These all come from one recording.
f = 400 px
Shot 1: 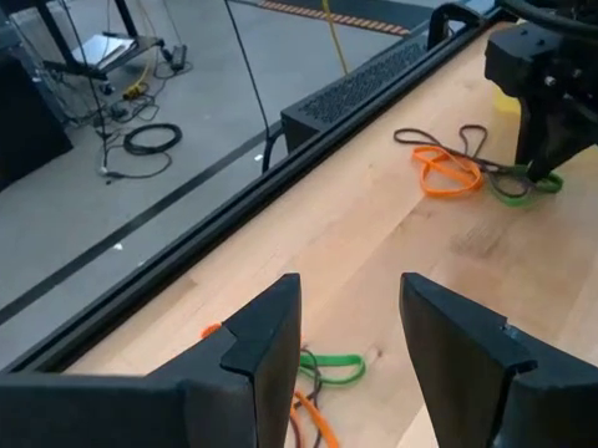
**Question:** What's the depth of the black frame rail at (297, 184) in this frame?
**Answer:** 0.40 metres

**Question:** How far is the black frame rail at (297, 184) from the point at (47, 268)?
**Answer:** 1.55 metres

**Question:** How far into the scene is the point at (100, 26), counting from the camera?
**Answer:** 3.05 metres

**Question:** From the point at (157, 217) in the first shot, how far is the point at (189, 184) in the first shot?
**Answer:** 0.22 metres

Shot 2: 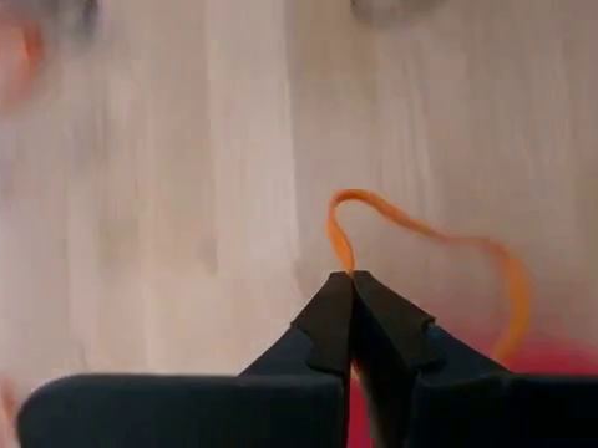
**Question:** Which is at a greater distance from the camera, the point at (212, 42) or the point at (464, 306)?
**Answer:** the point at (212, 42)

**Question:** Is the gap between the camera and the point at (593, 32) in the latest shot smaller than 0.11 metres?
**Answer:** nope

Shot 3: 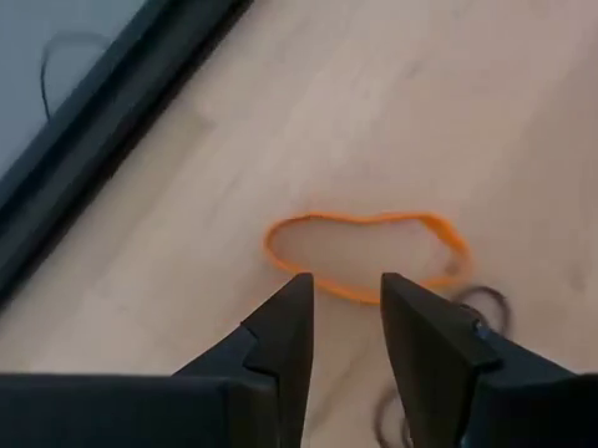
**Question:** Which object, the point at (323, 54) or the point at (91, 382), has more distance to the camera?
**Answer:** the point at (323, 54)

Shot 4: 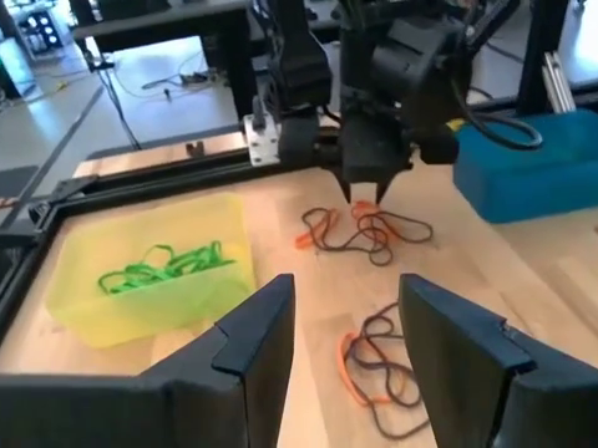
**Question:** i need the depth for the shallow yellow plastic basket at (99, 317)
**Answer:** 0.36 metres

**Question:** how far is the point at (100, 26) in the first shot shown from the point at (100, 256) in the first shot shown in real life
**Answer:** 2.29 metres

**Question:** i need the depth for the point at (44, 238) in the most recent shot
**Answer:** 0.52 metres

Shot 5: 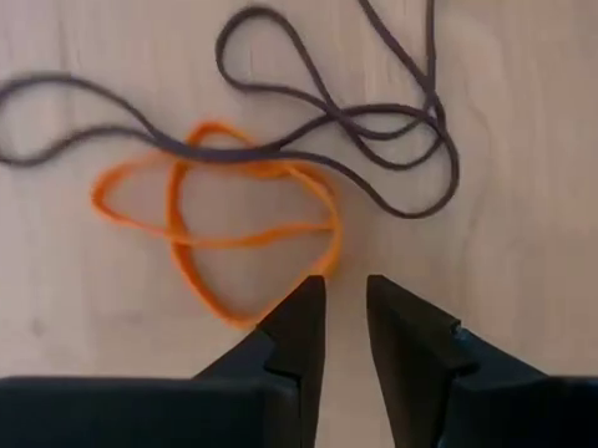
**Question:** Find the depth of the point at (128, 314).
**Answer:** 0.13 metres

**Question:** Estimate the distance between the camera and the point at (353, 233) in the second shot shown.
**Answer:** 0.21 metres

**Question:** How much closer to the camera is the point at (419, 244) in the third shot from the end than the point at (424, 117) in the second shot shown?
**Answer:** 0.05 metres

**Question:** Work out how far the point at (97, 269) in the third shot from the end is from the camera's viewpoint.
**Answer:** 0.15 metres

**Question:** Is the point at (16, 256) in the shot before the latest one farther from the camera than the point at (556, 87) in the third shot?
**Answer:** yep

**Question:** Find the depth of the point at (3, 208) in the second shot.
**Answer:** 0.25 metres

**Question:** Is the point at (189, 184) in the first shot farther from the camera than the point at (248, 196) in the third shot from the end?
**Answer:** yep

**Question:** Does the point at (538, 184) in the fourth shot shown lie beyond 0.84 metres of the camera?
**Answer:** nope

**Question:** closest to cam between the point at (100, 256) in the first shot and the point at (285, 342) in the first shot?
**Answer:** the point at (285, 342) in the first shot

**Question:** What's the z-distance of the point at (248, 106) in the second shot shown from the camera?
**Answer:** 0.22 metres

